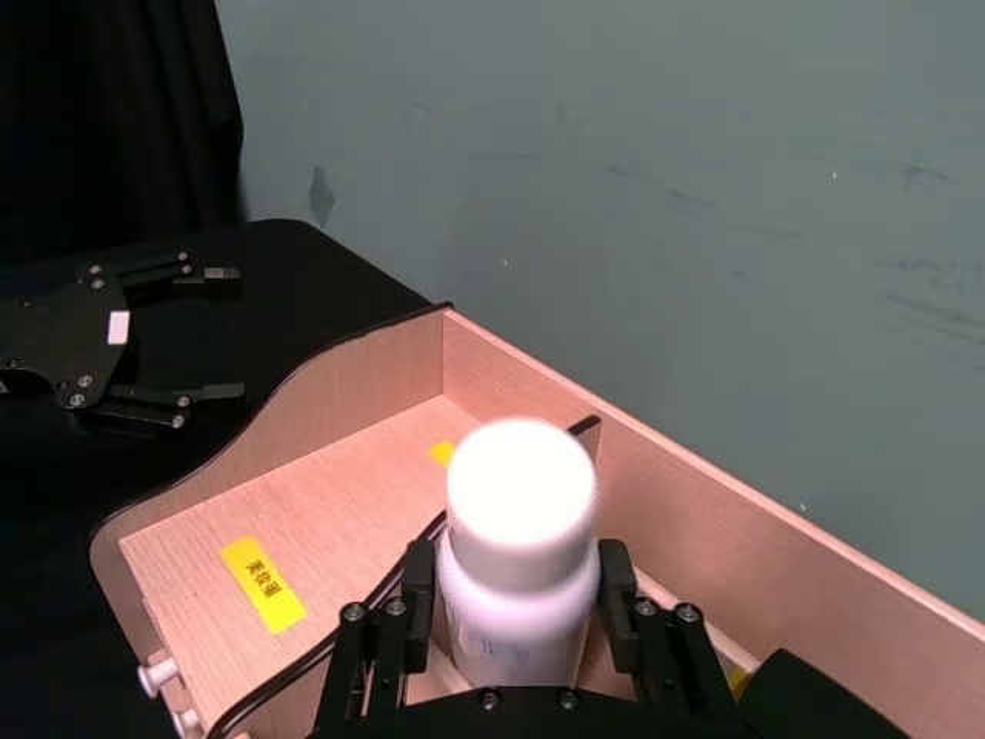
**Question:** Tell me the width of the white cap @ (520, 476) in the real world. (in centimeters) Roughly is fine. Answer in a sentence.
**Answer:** I'd put it at 3 cm.

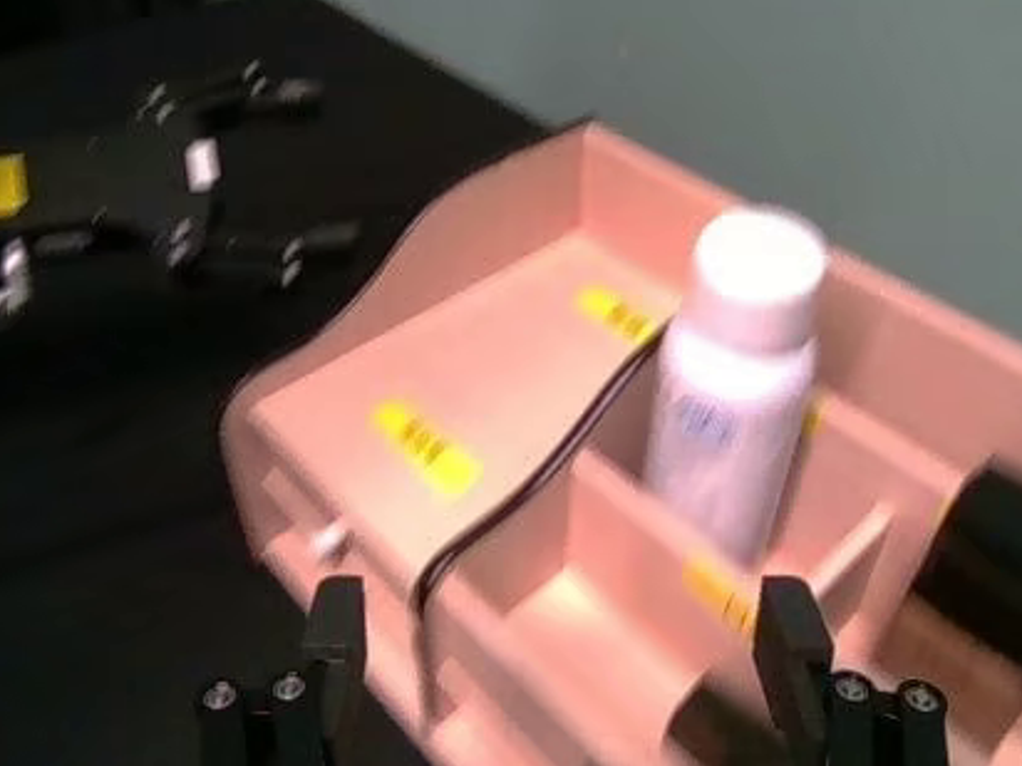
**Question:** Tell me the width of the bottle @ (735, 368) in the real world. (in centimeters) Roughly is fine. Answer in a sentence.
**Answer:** I'd put it at 4 cm.

